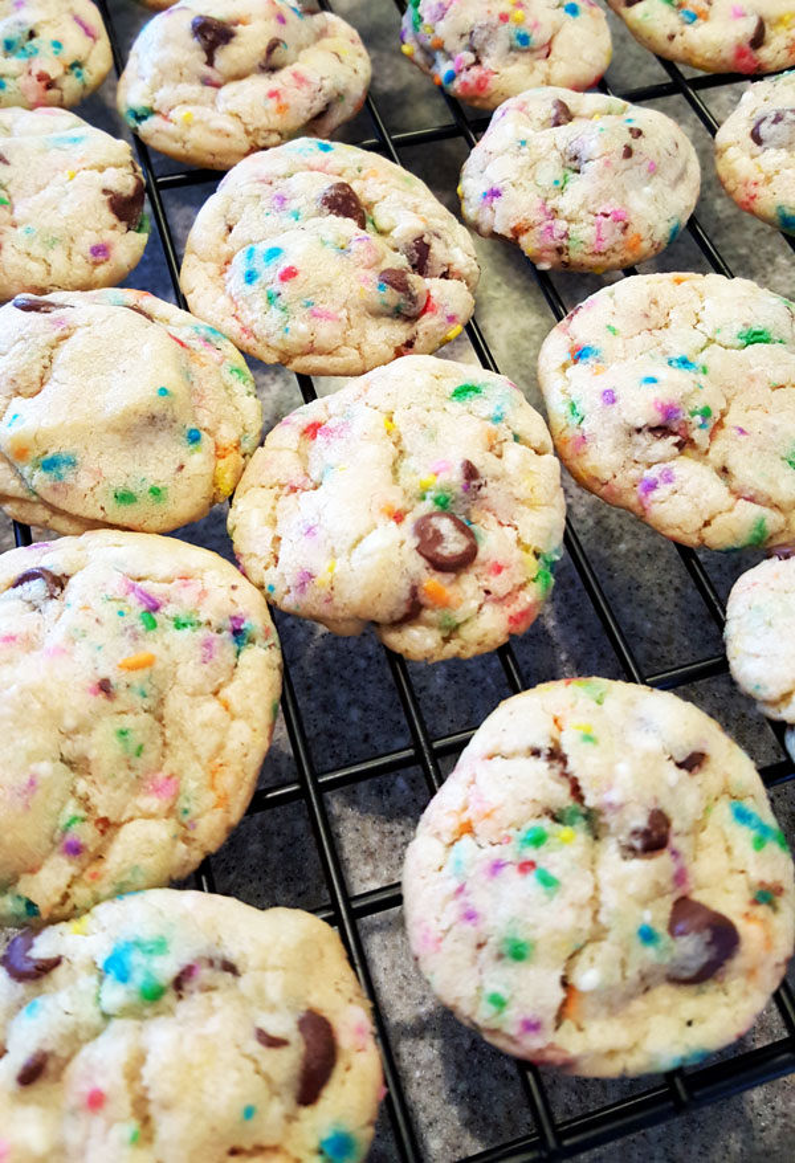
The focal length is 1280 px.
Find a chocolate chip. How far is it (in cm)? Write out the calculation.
Location: (316, 1056)
Edge pixels: (310, 1105), (318, 1013)
Span in the image = √((318 − 310)² + (1105 − 1013)²) = 92 px
Real span ≈ 1.2 cm
Depth = focal length × real span ÷ span in the image = 1280 × 1.2 ÷ 92 = 16.7 cm
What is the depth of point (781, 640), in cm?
19.6
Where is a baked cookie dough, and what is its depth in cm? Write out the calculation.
Location: (407, 510)
Edge pixels: (229, 515), (563, 505)
Span in the image = √((563 − 229)² + (515 − 505)²) = 334 px
Real span ≈ 5.3 cm
Depth = focal length × real span ÷ span in the image = 1280 × 5.3 ÷ 334 = 20.3 cm
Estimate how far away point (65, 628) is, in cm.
18.6
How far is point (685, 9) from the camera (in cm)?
26.9
